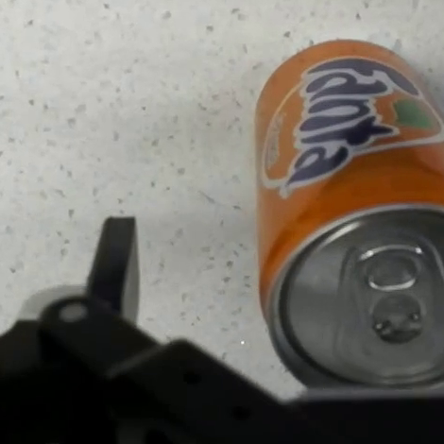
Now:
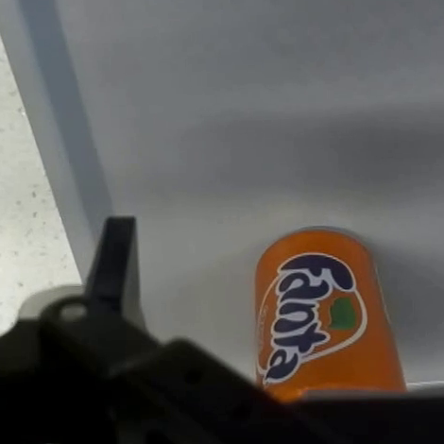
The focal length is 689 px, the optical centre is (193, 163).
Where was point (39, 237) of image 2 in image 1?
out of view
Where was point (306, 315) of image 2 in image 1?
moved
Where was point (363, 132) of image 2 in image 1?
out of view
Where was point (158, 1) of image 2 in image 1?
out of view
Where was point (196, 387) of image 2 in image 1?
on the gripper
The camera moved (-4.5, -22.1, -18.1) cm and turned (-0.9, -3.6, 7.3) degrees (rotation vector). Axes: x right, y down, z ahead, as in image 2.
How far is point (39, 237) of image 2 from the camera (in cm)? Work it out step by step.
Same point in image 1: out of view, so can't triangulate
Depth by eye: about 33.8 cm
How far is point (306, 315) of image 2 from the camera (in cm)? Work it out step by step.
Same point in image 1: it moved, so can't triangulate
Depth by eye: about 27.1 cm
